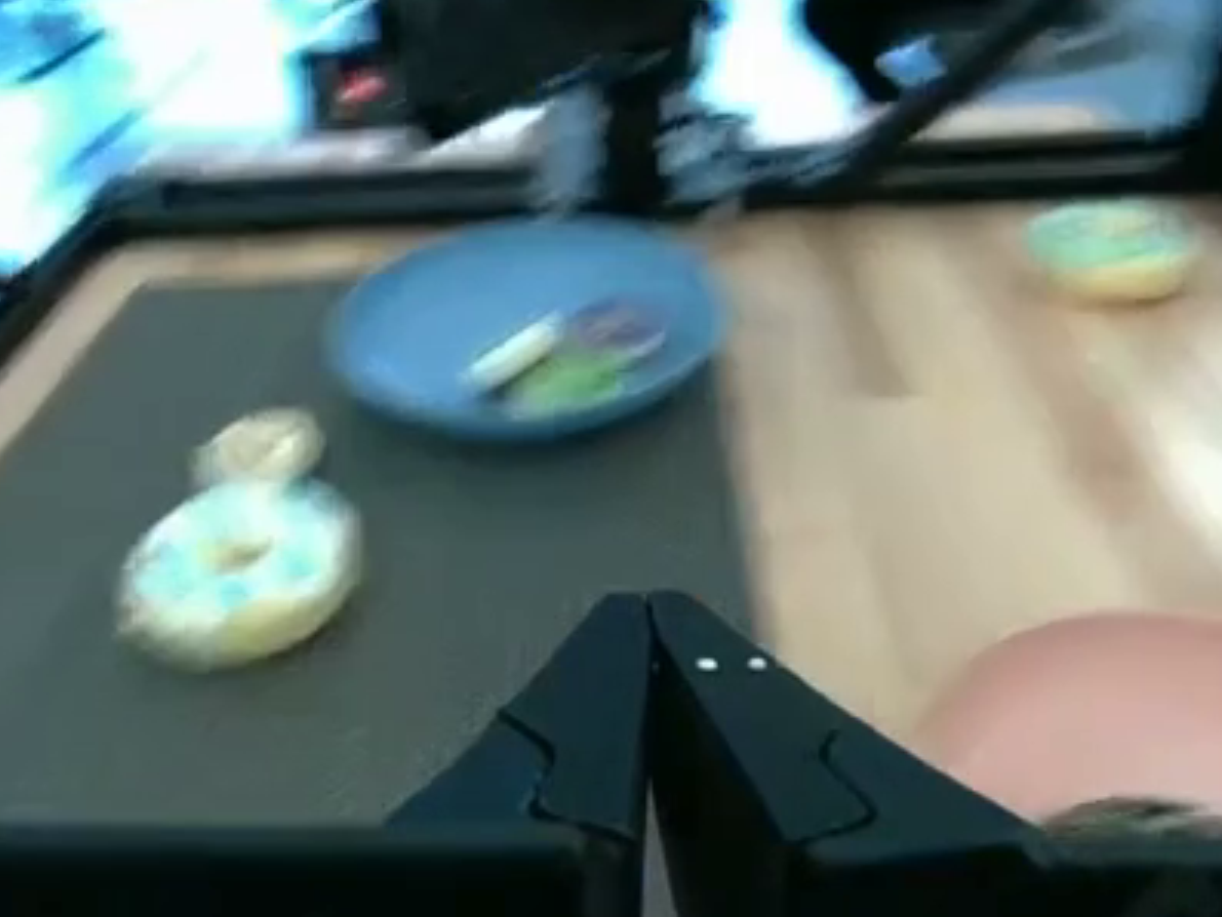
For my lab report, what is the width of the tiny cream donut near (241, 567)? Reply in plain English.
My estimate is 8.6 cm.
